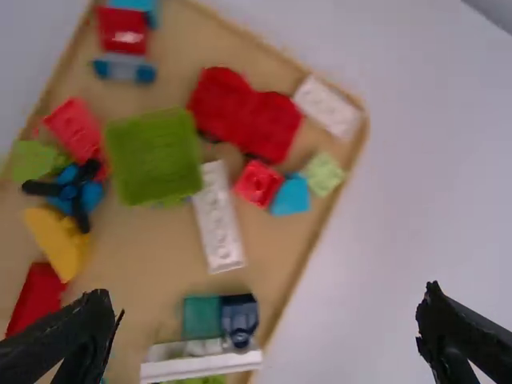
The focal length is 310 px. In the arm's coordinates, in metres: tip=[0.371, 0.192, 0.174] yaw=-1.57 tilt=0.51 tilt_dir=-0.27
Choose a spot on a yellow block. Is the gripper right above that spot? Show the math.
Yellow block: pixel (59, 238)
Going straight down, the gripper lands at: (233, 241)
Error right in the image ≈ -0.136 m
Error up in the image ≈ 0.007 m
Image right, in the arm's axes = (cos(yaw), sin(yaw)) = (cos(-1.57), sin(-1.57)) = (0.001, -1.000)
Image up, in the arm's axes = (-sin(yaw), cos(yaw)) = (1.000, 0.001)
Move = error right · image right + error up · image up = -0.136 · (0.001, -1.000) + 0.007 · (1.000, 0.001) = (0.007, 0.136) m
Target = tip + move = (0.371, 0.192) + (0.007, 0.136) = (0.378, 0.328) m
Length of the move = √(0.007² + 0.136²) = 0.136 m
Lined up (within 0.02 m)? 0.136 ≥ 0.02, so no
